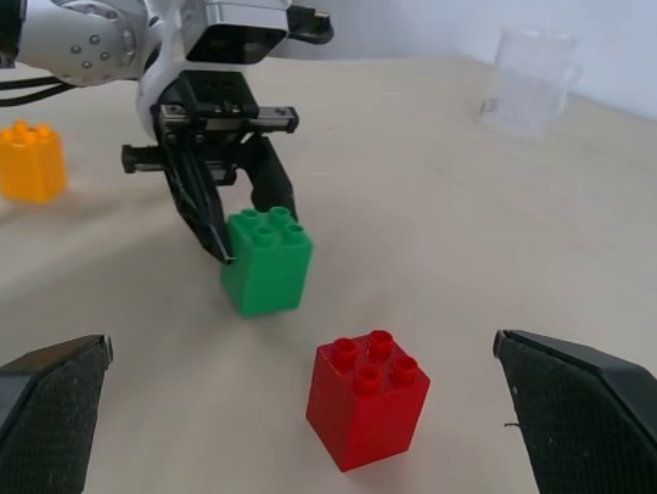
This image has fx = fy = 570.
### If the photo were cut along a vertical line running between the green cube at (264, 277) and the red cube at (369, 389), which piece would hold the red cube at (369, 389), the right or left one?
Right.

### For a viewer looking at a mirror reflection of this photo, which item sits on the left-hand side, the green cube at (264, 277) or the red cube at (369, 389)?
The red cube.

